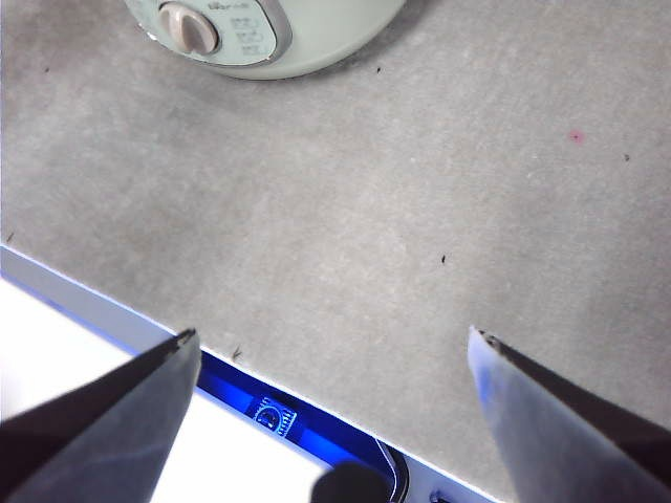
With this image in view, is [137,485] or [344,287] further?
[344,287]

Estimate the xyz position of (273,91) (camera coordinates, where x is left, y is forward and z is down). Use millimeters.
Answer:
(58, 390, -131)

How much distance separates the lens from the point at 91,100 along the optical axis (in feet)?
1.35

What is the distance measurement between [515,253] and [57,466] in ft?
1.00

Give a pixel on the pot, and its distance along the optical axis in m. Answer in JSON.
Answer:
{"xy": [316, 43], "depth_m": 0.335}

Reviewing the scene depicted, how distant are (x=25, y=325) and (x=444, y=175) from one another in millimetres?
343

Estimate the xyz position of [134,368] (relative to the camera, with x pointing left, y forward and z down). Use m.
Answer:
(0.044, 0.100, 0.025)

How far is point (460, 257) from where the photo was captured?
33.4 centimetres

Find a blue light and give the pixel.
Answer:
(274, 414)

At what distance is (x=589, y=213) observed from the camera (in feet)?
1.08

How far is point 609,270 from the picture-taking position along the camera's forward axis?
31.6 centimetres

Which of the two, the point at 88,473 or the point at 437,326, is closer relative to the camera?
the point at 88,473

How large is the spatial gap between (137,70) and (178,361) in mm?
381

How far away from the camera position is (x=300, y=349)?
33.3 cm

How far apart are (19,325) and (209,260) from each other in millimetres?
160

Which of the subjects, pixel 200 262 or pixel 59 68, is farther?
pixel 59 68

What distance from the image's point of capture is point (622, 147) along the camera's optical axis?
0.34m

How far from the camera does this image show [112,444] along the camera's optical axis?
0.09m

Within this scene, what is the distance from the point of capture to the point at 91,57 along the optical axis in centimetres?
42.4
